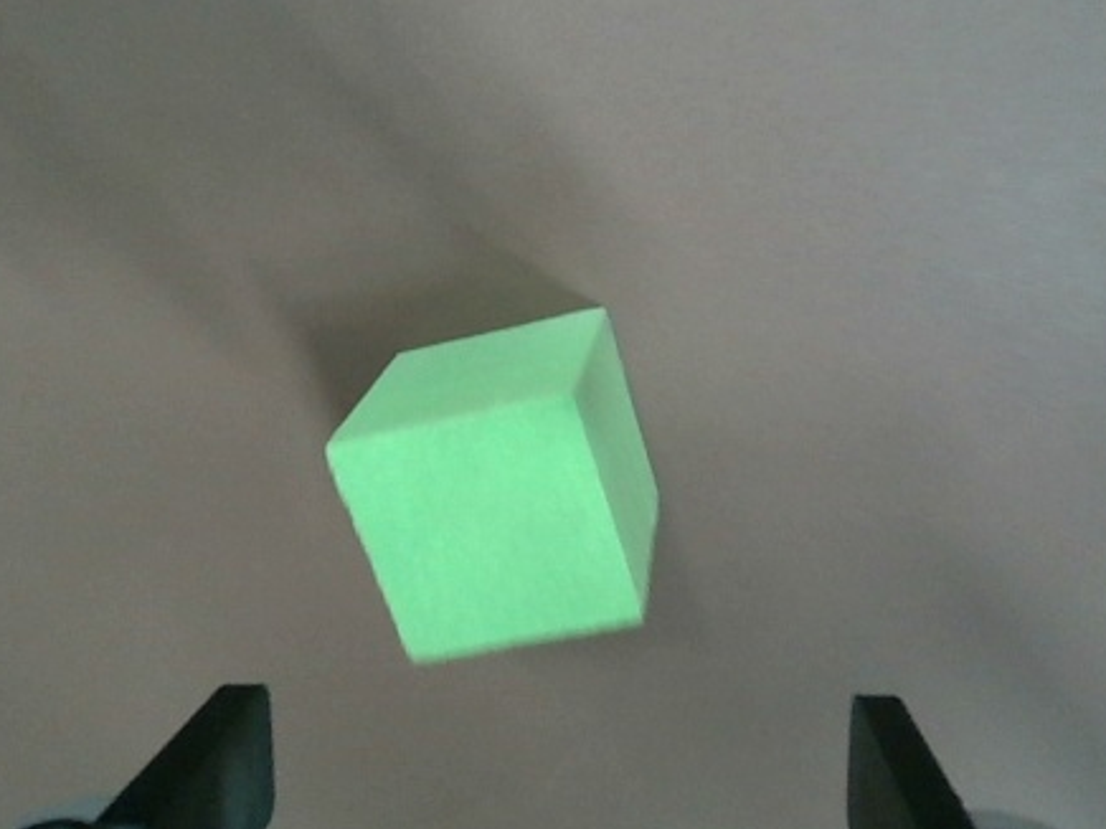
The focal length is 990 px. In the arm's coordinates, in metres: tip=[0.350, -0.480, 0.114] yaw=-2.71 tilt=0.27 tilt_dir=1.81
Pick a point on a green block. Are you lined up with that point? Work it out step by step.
Green block: pixel (495, 480)
Going straight down, the gripper lands at: (585, 592)
Error right in the image ≈ -0.018 m
Error up in the image ≈ 0.026 m
Image right, in the arm's axes = (cos(yaw), sin(yaw)) = (cos(-2.71), sin(-2.71)) = (-0.908, -0.418)
Image up, in the arm's axes = (-sin(yaw), cos(yaw)) = (0.418, -0.908)
Move = error right × image right + error up × image up = -0.018 × (-0.908, -0.418) + 0.026 × (0.418, -0.908) = (0.027, -0.016) m
New position = tip + move = (0.350, -0.480) + (0.027, -0.016) = (0.377, -0.496) m
Distance to move = √(0.027² + (-0.016)²) = 0.031 m
Lined up (within 0.02 m)? 0.031 ≥ 0.02, so no
